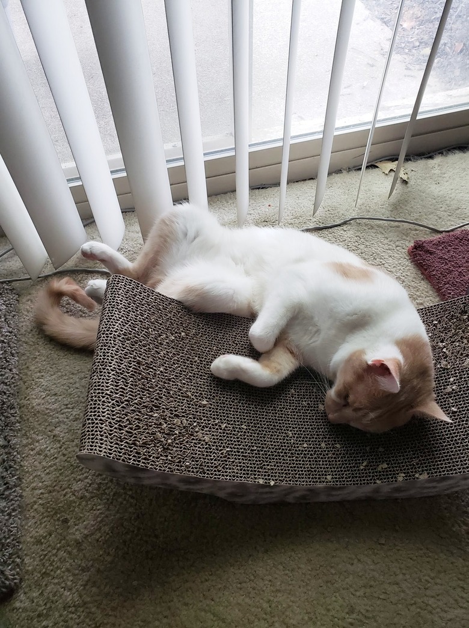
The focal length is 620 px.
Q: Does the width of the white and orange cat located at column 284, row 308 exceed 10cm?
A: Yes
